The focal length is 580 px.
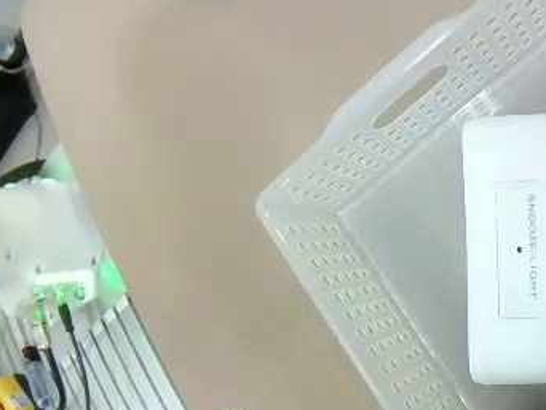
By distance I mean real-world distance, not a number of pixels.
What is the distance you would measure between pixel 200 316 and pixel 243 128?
5.46 inches

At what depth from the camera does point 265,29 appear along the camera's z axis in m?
0.382

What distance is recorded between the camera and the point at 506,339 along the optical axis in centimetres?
27.1

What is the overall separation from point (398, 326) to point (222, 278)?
138 mm

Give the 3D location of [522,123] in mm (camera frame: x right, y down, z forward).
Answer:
(120, -42, 264)

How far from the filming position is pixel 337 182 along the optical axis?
0.328 m

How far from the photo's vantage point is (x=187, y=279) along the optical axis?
423 millimetres

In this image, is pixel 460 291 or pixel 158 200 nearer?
pixel 460 291

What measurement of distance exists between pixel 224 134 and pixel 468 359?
0.219 m

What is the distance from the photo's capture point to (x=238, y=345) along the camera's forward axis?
39.9 centimetres

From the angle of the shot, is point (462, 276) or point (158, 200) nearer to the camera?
point (462, 276)

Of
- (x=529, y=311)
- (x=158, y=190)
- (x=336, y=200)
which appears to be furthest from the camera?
(x=158, y=190)

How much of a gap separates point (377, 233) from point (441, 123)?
0.246 ft

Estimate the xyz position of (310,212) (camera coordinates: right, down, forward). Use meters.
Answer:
(0.021, 0.004, 0.337)

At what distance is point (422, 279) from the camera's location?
1.051ft

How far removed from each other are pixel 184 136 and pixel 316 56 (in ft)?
0.389

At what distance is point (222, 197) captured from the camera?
40.3cm

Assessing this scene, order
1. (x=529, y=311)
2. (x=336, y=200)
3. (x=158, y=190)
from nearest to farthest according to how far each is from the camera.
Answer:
(x=529, y=311), (x=336, y=200), (x=158, y=190)

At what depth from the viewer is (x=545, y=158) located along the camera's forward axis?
259mm

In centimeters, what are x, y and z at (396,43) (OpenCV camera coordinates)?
(7.1, -9.6, 33.1)

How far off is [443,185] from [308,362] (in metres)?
0.144

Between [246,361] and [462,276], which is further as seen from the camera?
[246,361]

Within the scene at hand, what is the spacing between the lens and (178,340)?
43.1 cm
